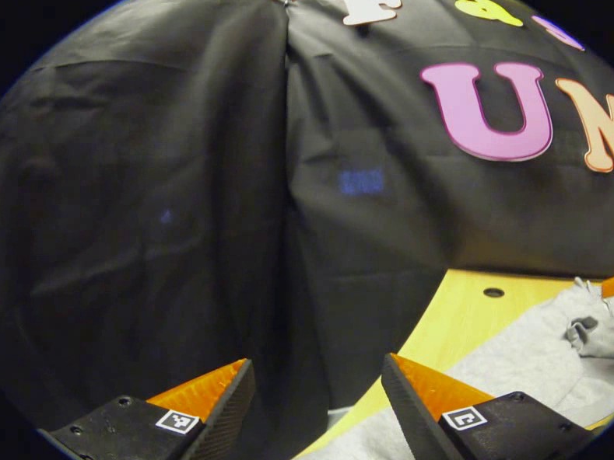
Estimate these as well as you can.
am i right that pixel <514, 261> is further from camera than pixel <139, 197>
yes
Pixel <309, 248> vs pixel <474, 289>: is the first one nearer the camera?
no
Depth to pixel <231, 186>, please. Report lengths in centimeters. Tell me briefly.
The distance from the camera to pixel <231, 186> is 45.6 centimeters.
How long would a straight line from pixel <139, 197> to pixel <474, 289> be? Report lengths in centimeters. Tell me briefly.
distance from pixel <139, 197> to pixel <474, 289> is roughly 72.7 centimeters
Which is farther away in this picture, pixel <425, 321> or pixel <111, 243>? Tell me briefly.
Checking pixel <425, 321> against pixel <111, 243>, the farther from the camera turns out to be pixel <425, 321>.
